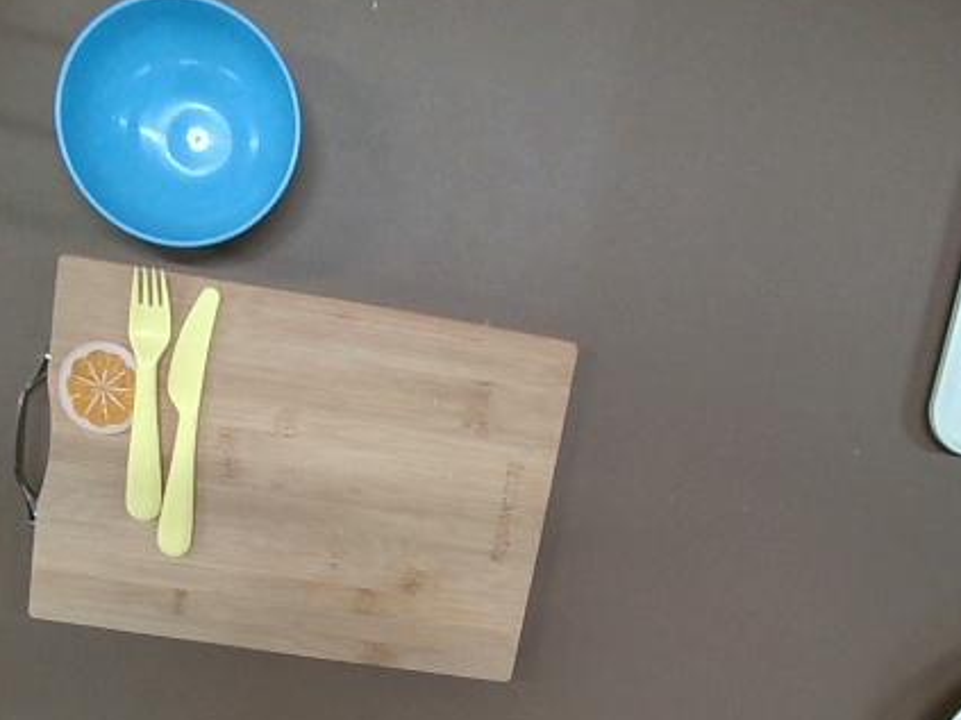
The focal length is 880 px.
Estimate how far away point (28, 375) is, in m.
0.562
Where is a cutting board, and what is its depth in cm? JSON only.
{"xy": [378, 444], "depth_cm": 57.8}
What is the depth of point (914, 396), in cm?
60.9
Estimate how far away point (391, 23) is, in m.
0.538
